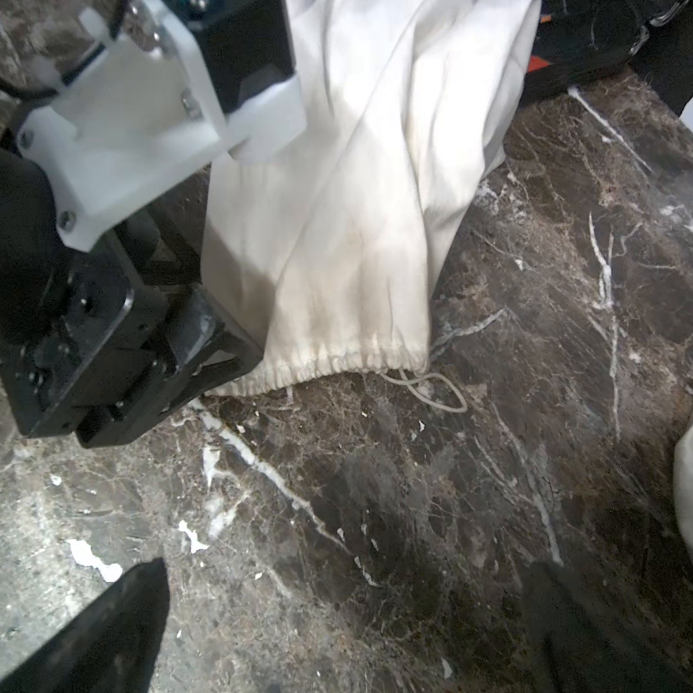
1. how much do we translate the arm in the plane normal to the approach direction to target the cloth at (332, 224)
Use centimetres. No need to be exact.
left by 1 cm; up by 6 cm
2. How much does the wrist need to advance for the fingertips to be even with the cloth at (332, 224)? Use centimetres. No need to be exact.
13 cm
